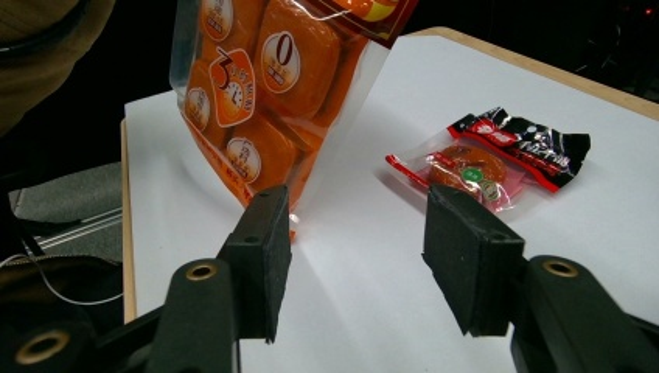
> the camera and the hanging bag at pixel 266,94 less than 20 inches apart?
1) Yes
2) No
1) Yes
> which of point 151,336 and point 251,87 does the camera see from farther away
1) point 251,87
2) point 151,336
1) point 251,87
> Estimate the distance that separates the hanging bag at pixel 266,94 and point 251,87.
0.7 inches
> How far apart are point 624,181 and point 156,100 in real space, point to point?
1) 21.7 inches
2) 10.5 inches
1) 21.7 inches
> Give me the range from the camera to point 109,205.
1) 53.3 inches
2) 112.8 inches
1) 53.3 inches
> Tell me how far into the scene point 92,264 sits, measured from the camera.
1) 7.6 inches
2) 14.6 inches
2) 14.6 inches
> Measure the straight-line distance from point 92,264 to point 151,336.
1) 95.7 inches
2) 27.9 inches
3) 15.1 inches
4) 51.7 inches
3) 15.1 inches
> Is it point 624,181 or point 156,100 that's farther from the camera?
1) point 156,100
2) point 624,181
1) point 156,100
